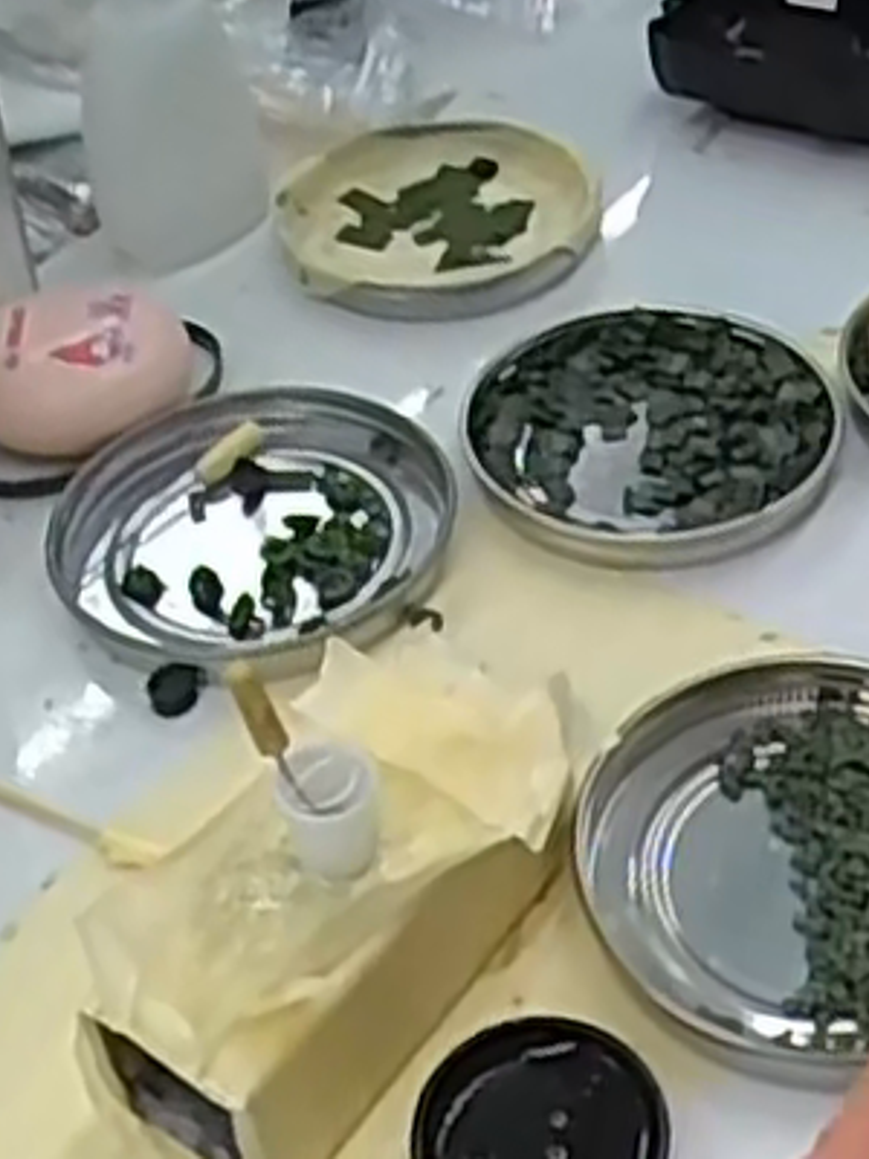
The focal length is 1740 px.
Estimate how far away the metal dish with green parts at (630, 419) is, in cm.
37.3
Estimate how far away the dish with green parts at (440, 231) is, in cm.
44.2
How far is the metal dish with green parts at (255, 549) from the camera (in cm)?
35.4
